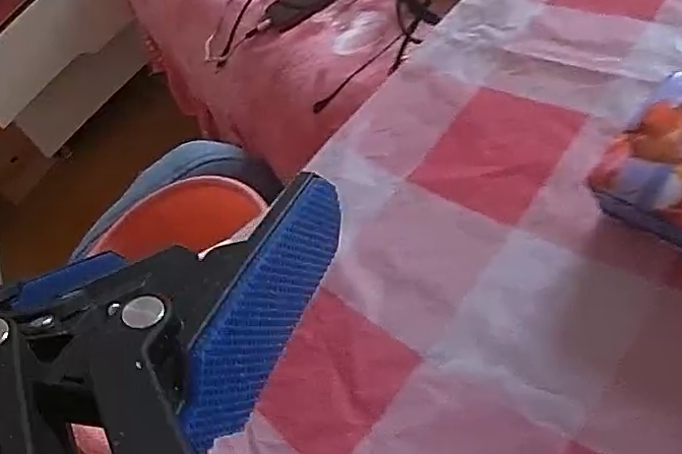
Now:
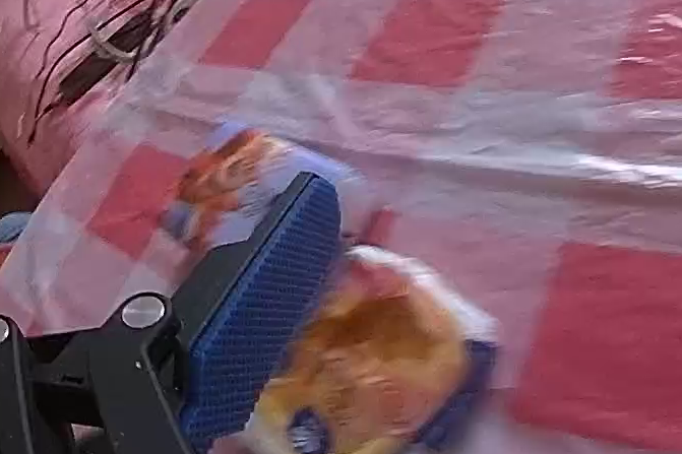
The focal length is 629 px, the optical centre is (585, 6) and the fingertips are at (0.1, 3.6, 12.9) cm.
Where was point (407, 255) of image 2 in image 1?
out of view
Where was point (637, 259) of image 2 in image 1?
out of view
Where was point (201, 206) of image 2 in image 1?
out of view
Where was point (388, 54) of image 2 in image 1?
out of view
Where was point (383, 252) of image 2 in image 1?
out of view
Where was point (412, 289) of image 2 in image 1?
out of view
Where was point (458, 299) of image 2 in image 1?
out of view
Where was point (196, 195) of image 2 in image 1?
[668, 154]
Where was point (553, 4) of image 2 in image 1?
out of view
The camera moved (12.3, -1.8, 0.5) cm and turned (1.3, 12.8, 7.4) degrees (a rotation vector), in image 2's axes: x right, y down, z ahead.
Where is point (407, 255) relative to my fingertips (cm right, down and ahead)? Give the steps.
Match in image 1: out of view, so can't triangulate
Depth by eye ≈ 17.7 cm
Right of the camera ≈ -5.5 cm
Down from the camera ≈ 7.7 cm
From the fingertips = (right, down, depth) - fingertips = (-5.5, 7.7, 17.7) - (0.1, 3.6, 12.9) = (-5.6, 4.1, 4.8) cm
Would the fingertips close on that exact spot? no
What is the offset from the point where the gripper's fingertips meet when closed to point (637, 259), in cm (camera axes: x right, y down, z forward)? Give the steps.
Match in image 1: out of view, so can't triangulate
Depth by eye ≈ 16.2 cm
Right of the camera ≈ 1.4 cm
Down from the camera ≈ 7.0 cm
From the fingertips = (right, down, depth) - fingertips = (1.4, 7.0, 16.2) - (0.1, 3.6, 12.9) = (1.3, 3.4, 3.3) cm
Would the fingertips close on that exact spot? no
